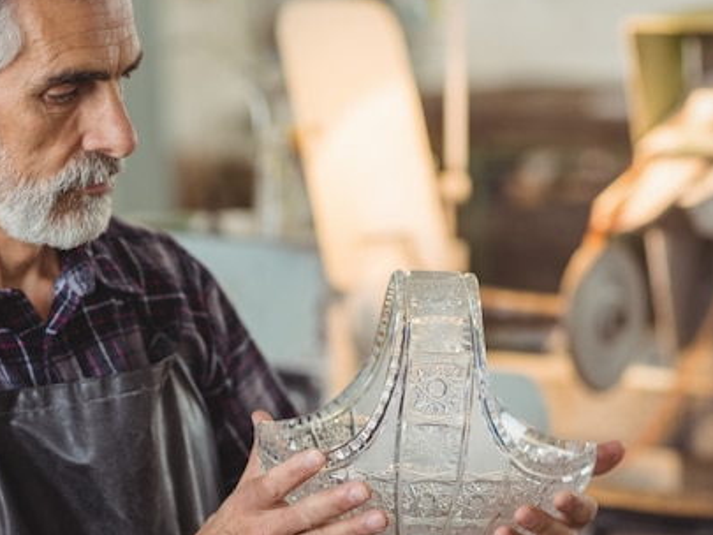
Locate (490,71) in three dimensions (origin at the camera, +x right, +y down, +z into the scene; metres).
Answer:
(0.64, -0.94, 7.64)

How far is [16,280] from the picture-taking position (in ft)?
6.24

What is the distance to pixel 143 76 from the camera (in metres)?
6.98

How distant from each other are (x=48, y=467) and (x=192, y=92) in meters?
6.05

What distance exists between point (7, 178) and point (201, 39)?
5.95m

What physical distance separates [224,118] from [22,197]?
6.18 metres

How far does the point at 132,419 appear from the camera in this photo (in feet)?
6.19

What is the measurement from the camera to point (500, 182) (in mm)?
7133

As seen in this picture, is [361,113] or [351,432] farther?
[361,113]

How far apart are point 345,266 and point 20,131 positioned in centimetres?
191

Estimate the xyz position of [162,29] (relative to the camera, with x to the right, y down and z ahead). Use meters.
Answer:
(-0.91, -1.12, 7.45)

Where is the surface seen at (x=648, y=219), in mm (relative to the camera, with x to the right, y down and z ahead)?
(604, -100, 3311)

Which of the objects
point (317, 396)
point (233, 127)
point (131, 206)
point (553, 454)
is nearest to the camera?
point (553, 454)

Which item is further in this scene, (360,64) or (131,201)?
(131,201)

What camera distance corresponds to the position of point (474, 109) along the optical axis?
739 cm

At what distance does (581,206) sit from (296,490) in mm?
5366

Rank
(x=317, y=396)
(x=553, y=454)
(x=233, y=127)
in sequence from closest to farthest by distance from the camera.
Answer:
(x=553, y=454) → (x=317, y=396) → (x=233, y=127)

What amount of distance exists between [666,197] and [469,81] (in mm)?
4396

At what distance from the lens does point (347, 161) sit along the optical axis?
373 cm

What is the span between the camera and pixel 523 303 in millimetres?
4060

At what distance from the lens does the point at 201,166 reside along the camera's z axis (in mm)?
7786

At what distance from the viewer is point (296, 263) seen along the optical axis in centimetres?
358

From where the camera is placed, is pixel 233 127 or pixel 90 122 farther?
pixel 233 127
